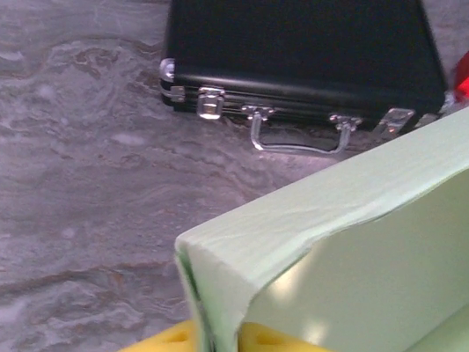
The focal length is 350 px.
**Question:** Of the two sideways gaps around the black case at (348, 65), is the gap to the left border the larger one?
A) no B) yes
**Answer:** B)

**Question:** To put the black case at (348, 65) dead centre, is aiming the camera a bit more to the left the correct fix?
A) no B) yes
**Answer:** A)

